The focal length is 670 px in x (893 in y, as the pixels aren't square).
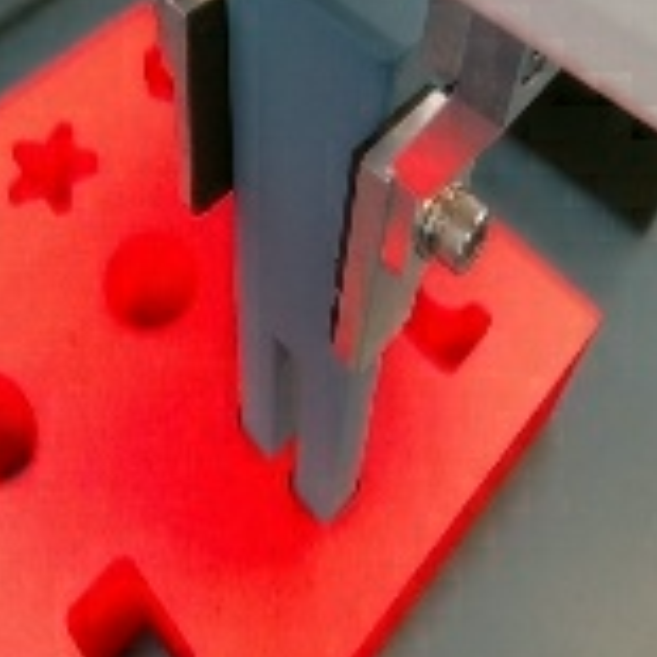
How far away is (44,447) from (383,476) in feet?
0.365

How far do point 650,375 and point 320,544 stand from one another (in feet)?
0.590

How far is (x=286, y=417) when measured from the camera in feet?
0.664

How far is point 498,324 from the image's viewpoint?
0.248 metres

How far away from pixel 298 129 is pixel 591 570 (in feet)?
0.633

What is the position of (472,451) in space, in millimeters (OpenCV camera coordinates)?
(46, 31, 223)

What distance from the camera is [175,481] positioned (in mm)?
207

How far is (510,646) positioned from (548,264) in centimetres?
14.5

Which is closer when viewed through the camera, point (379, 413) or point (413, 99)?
point (413, 99)

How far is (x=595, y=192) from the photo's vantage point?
0.355 m

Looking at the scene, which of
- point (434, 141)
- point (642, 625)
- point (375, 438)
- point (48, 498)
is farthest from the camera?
point (642, 625)

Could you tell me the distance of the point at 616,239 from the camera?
344 mm

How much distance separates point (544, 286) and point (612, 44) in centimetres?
19.6

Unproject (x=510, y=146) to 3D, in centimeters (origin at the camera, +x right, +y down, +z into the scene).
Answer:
(9.5, -7.2, 37.0)

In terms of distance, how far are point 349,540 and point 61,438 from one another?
97 mm

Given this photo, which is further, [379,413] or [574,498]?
[574,498]

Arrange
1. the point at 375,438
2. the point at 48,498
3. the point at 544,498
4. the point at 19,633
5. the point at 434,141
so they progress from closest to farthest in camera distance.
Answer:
the point at 434,141 < the point at 19,633 < the point at 48,498 < the point at 375,438 < the point at 544,498

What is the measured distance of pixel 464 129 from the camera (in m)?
0.109

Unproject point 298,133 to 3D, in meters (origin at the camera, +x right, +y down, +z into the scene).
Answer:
(-0.006, -0.029, 0.135)

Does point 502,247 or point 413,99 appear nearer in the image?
point 413,99

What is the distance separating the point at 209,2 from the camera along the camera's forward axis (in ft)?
0.423

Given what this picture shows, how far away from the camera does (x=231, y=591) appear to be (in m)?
0.193

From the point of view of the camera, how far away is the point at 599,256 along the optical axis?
1.108 feet
